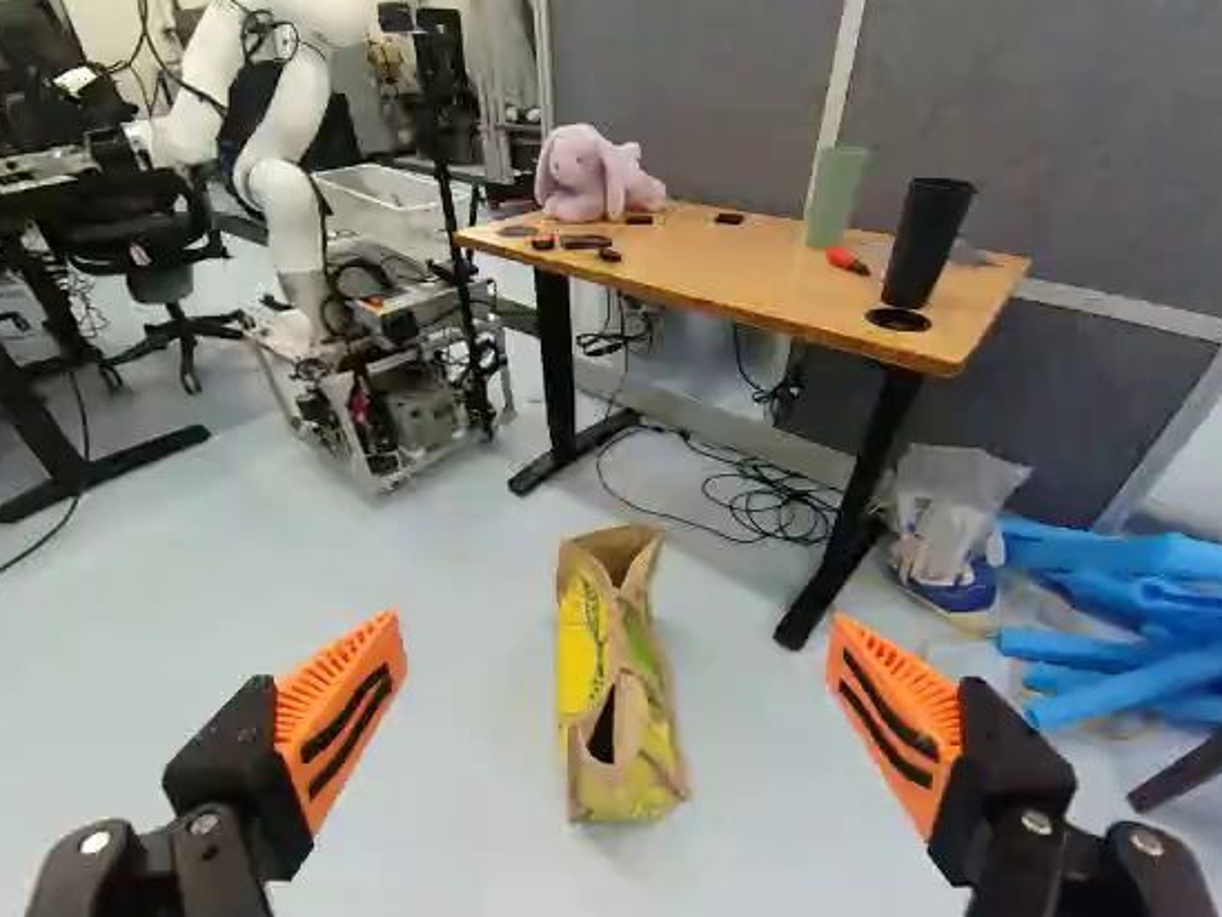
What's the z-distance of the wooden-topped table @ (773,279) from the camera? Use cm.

93.5 cm

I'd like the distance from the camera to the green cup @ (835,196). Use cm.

101.1 cm

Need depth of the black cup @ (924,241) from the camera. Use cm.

76.2 cm

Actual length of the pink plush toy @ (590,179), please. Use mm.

262 mm

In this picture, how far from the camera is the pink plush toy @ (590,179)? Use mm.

1184 mm

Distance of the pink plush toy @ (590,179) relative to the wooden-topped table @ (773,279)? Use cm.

53.4 cm

